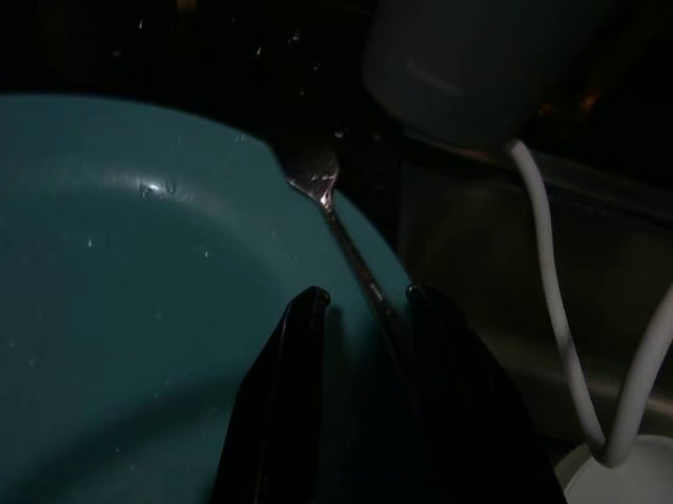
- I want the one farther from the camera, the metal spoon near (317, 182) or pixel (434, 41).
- Pixel (434, 41) is further.
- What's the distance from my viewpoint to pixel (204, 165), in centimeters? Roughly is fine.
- I'd estimate 15 cm.
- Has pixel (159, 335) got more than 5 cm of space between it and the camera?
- yes
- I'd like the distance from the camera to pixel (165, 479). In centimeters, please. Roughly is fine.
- Around 10 cm.
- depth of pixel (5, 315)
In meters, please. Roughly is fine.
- The depth is 0.12 m.
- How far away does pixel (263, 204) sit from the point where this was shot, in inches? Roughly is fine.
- Its depth is about 6 in.
